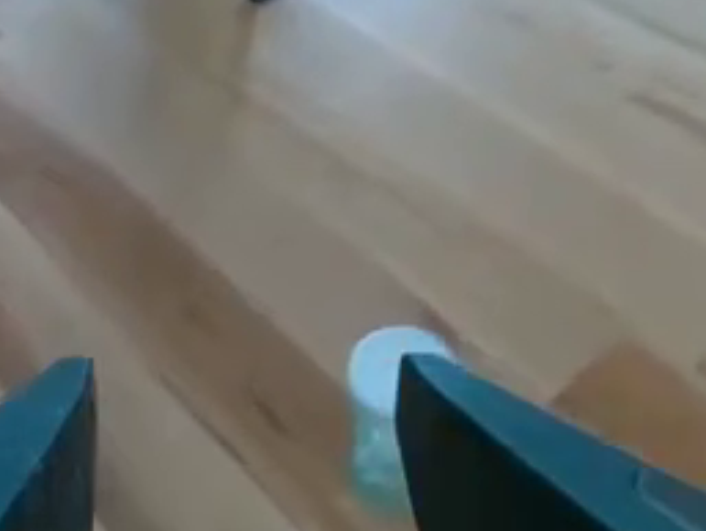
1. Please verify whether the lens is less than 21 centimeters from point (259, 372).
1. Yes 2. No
2
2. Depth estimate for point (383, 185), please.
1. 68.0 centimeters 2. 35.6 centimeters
2
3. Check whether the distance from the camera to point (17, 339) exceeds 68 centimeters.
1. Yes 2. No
2
